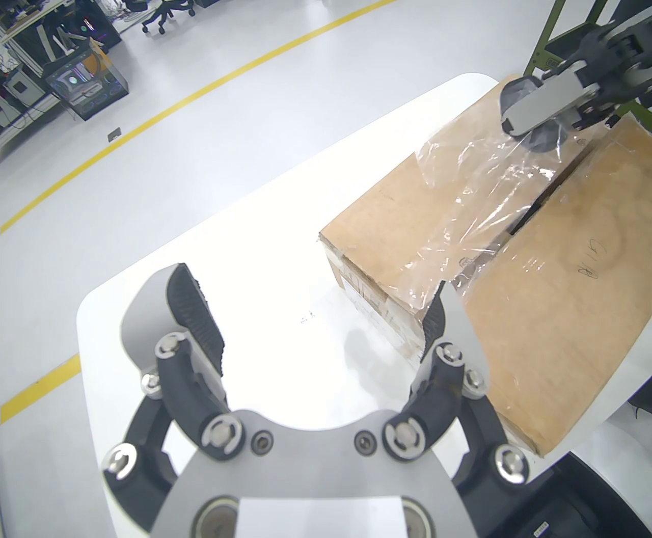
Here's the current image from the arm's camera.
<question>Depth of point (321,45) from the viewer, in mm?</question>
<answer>Depth: 1721 millimeters.</answer>
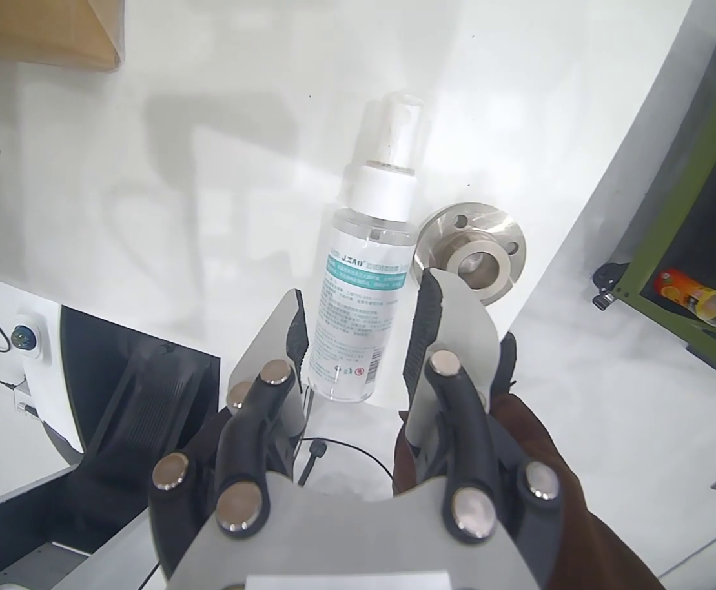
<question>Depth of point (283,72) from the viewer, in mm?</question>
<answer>Depth: 135 millimeters.</answer>
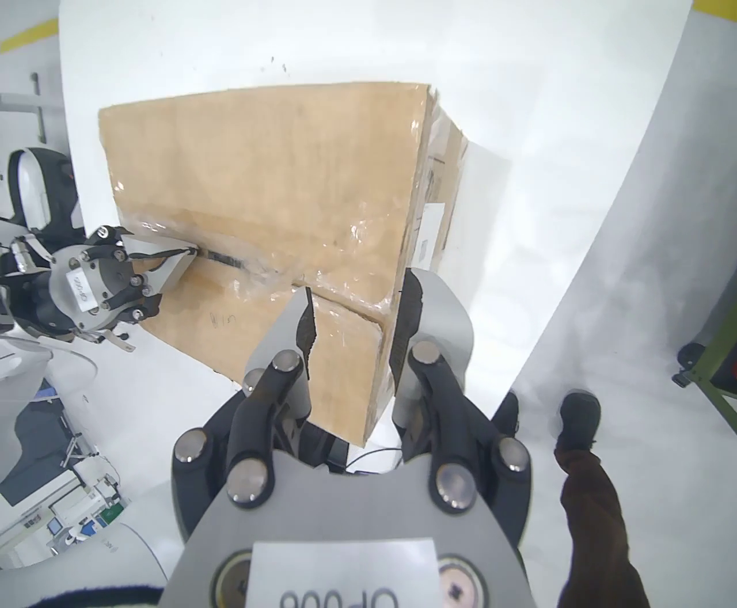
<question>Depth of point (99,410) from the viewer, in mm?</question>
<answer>Depth: 2971 millimeters.</answer>
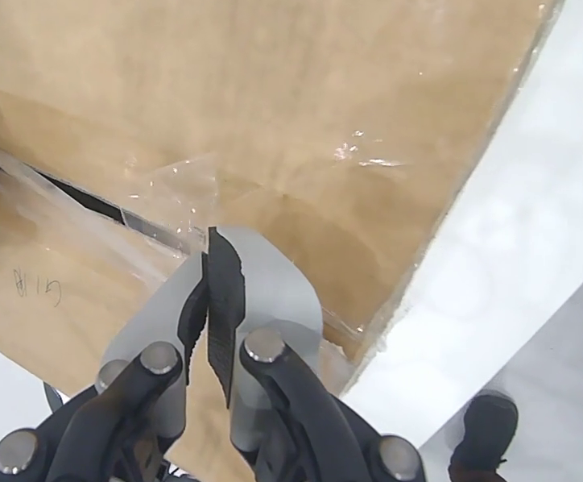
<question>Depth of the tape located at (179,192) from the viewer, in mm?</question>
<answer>Depth: 153 millimeters.</answer>
